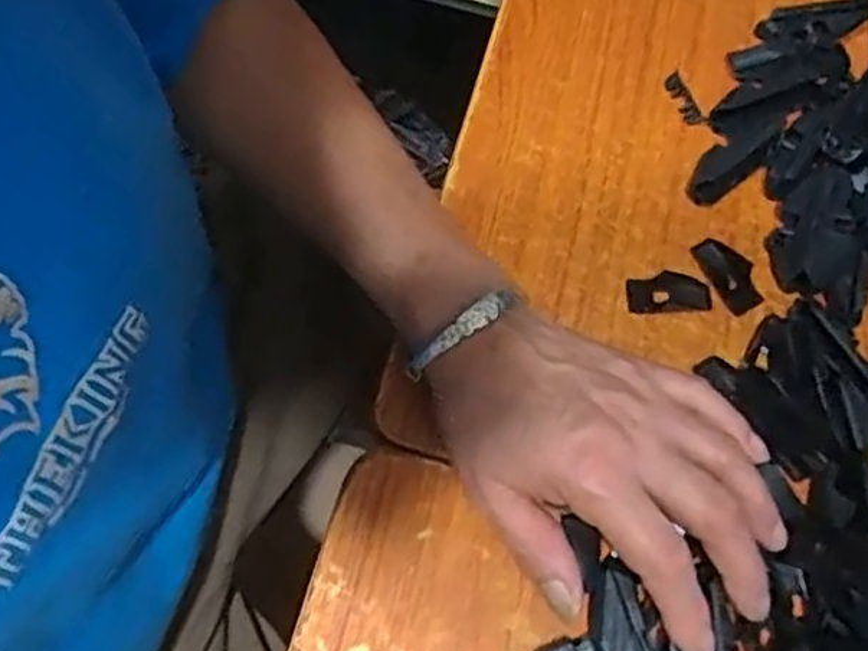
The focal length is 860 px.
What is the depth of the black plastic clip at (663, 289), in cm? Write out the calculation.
Edges: (625, 294), (709, 289)
Physical span ≈ 4.3 cm
Span in the image = √((709 - 625)² + (294 - 289)²) = 84 px
Depth = focal length · physical span / span in the image = 860 · 4.3 / 84 = 44.0 cm
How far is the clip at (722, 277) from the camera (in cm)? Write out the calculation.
Edges: (706, 239), (753, 309)
Physical span ≈ 4.4 cm
Span in the image = √((753 - 706)² + (309 - 239)²) = 84 px
Depth = focal length · physical span / span in the image = 860 · 4.4 / 84 = 45.0 cm
